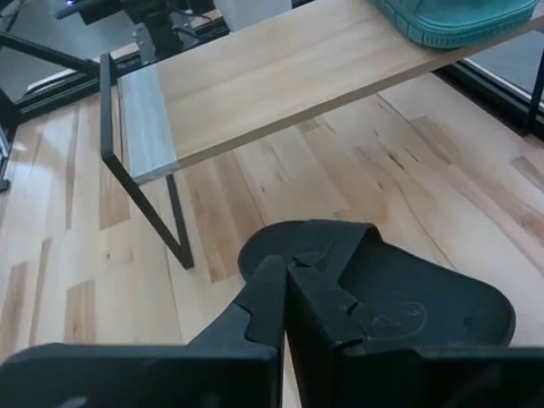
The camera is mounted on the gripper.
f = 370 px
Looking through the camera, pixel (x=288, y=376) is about 316 mm away.
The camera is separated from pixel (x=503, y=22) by 304 mm.
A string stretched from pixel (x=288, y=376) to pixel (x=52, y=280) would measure 322 mm.
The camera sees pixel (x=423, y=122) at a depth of 485 mm.
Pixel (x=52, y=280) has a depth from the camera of 445 mm.
